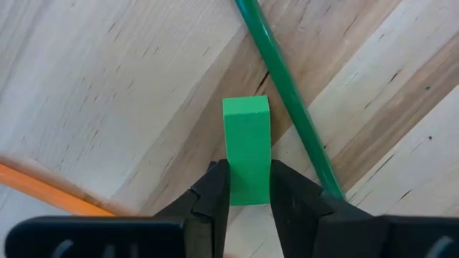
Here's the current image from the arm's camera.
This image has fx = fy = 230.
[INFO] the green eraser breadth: 18 millimetres
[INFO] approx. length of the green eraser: 48 millimetres
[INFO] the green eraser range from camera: 92 millimetres
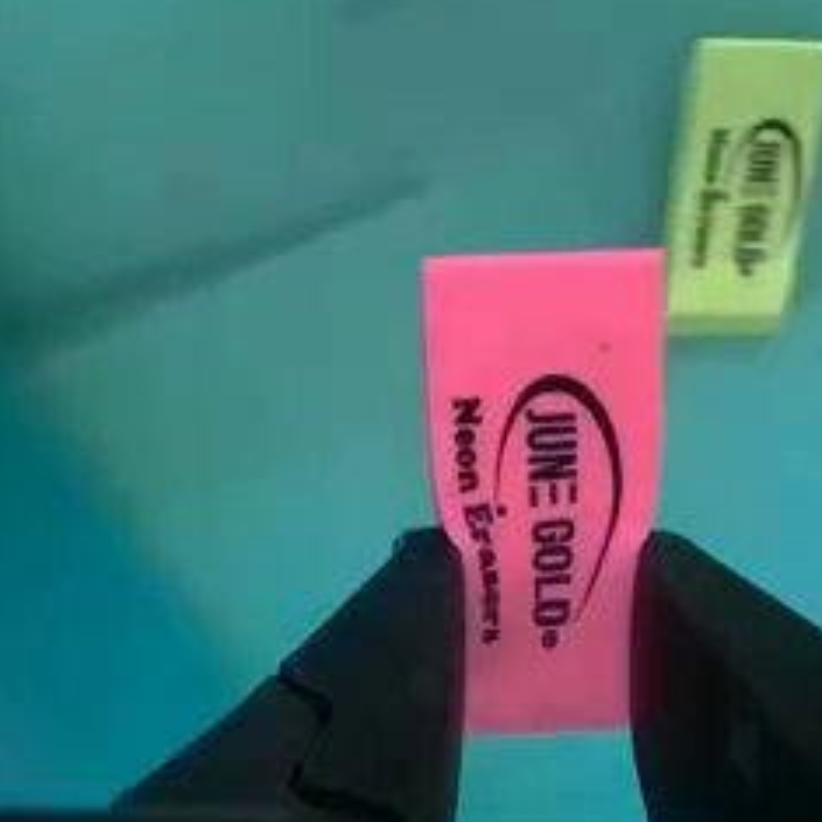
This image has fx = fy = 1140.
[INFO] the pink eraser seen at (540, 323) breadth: 19 millimetres
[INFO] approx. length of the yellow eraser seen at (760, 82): 45 millimetres
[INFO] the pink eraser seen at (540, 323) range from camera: 95 millimetres
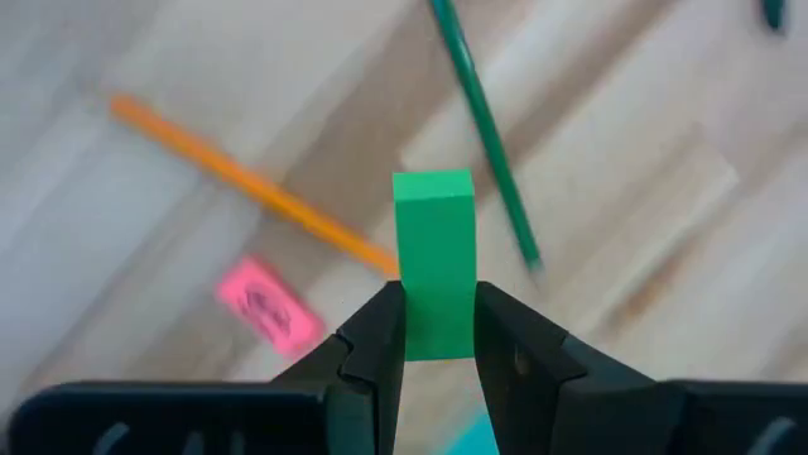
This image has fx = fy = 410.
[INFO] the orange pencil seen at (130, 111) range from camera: 164 millimetres
